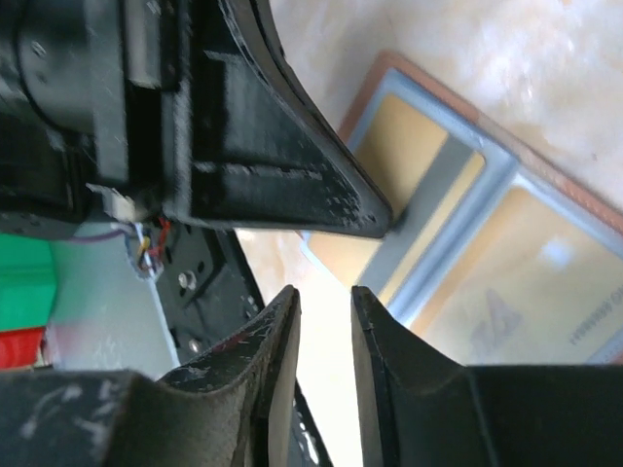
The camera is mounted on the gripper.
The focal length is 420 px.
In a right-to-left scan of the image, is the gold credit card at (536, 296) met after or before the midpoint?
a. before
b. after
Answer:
a. before
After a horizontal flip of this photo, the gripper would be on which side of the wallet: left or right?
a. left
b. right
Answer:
b. right
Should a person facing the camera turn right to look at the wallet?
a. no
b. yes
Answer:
a. no
